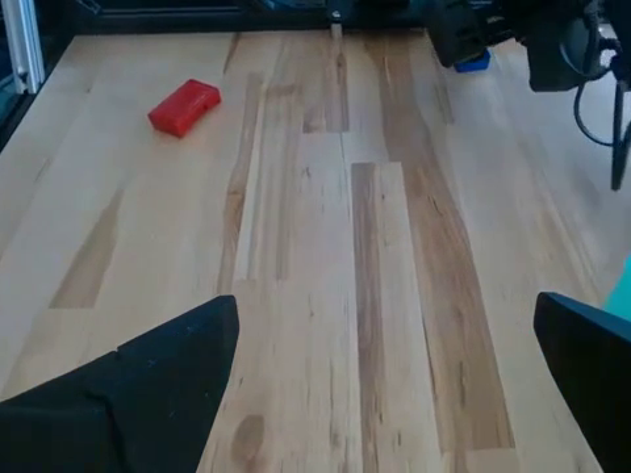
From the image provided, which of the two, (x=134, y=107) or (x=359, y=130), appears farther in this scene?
(x=134, y=107)

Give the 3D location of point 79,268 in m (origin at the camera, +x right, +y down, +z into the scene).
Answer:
(-0.172, 0.024, 0.328)

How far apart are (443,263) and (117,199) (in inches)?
10.52

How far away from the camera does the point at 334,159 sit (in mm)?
374

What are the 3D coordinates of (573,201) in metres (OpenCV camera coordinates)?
(0.211, -0.028, 0.328)

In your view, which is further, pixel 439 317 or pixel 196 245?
pixel 196 245

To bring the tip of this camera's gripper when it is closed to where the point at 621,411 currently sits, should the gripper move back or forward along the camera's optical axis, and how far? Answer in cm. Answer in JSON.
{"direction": "back", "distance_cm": 3.5}

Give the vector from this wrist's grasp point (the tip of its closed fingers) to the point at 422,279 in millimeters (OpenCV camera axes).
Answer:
(56, 12, 191)

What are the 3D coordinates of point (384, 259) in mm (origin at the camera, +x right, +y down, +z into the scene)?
(51, 17, 311)

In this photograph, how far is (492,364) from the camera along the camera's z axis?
0.853 ft

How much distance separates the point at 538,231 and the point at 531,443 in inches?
6.11

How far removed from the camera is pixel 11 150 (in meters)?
0.409

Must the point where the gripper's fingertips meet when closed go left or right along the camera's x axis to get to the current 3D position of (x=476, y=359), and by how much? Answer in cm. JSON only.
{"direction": "right", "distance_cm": 8.2}

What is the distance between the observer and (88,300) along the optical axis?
0.312m

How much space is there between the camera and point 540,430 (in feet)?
0.772

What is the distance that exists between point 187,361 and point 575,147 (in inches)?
15.50

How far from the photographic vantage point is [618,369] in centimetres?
7.3

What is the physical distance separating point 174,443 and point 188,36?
0.519 metres

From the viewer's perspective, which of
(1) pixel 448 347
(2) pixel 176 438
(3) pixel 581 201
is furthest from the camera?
(3) pixel 581 201

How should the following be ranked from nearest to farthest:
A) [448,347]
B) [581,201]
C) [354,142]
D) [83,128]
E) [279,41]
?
[448,347], [581,201], [354,142], [83,128], [279,41]

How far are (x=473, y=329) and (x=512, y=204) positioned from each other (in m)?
0.118

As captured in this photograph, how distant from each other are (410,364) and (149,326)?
0.175m

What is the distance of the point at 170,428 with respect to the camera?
7.6cm

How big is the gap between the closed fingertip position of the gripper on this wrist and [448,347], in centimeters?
18.2

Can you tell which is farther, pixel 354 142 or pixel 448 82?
pixel 448 82

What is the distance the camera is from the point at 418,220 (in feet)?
1.080

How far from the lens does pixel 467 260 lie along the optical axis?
1.001 feet
